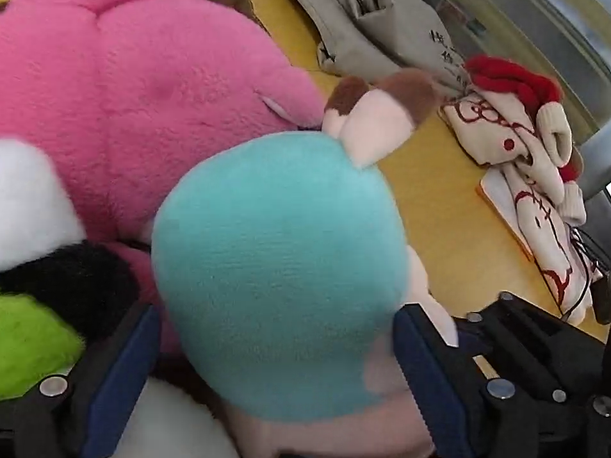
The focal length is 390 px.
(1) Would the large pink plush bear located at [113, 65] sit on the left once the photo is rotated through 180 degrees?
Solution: No.
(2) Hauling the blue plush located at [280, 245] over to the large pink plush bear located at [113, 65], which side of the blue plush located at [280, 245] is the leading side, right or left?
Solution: Left.
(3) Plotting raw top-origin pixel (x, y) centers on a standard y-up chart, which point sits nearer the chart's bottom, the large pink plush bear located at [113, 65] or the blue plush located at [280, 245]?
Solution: The large pink plush bear.
